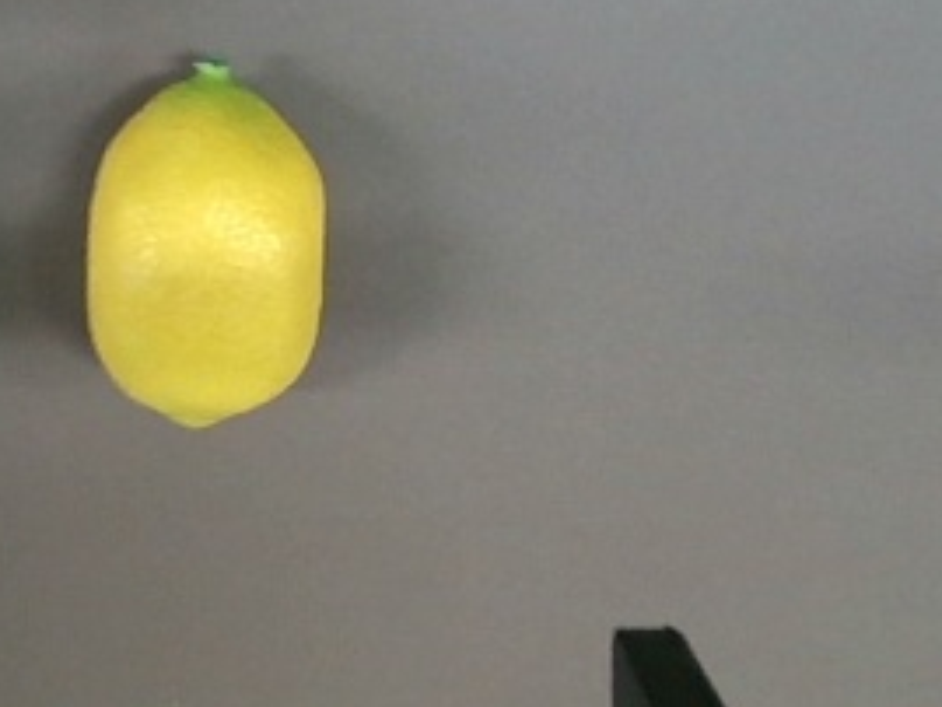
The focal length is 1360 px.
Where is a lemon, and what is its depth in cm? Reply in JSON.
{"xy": [208, 253], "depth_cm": 32.0}
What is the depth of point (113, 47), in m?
0.364
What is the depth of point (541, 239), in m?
0.377
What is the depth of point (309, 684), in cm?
41.3
